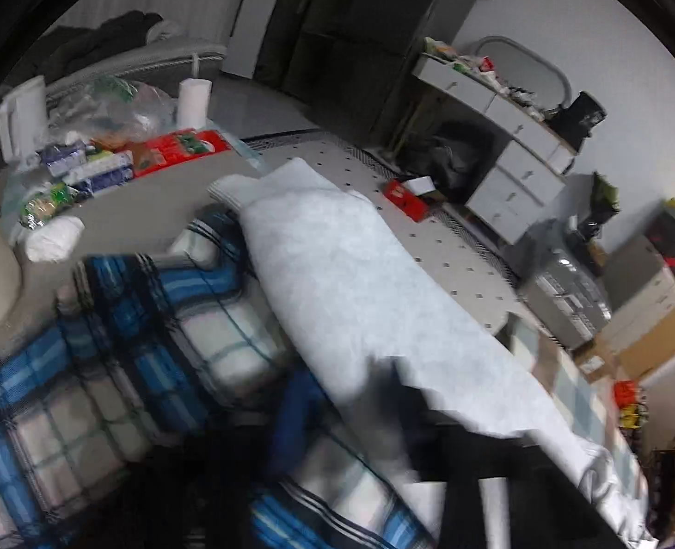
<question>Which of the surface at (510,98) and the surface at (454,170) is the camera farther from?</question>
<answer>the surface at (454,170)</answer>
<question>Camera distance of the surface at (482,186)?</question>
<answer>4.4 ft</answer>
<question>Depth reading at the surface at (518,78)?</question>
<answer>3.7 ft</answer>
<question>In this picture, how far from the camera is the surface at (490,262)?</question>
<answer>4.4 ft</answer>
<question>What depth would a depth sensor at the camera report for the surface at (516,190)?</question>
<answer>4.0 ft</answer>
<question>How far does the surface at (442,69) sit from the surface at (490,262)?</question>
<answer>3.4 ft</answer>
<question>Report the depth value at the surface at (442,69).</question>
<answer>3.7 ft</answer>
